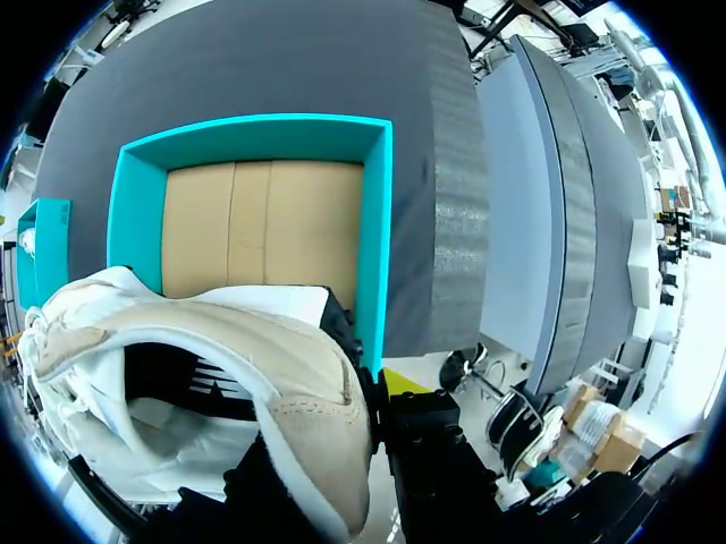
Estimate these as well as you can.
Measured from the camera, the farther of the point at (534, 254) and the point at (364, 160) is the point at (534, 254).
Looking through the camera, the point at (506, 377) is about 1.415 meters away.
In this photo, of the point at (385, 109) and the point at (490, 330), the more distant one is the point at (490, 330).
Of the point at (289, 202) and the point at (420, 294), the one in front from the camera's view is the point at (289, 202).
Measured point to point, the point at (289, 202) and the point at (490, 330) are 0.797 meters apart.
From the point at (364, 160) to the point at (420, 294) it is 0.239 meters.
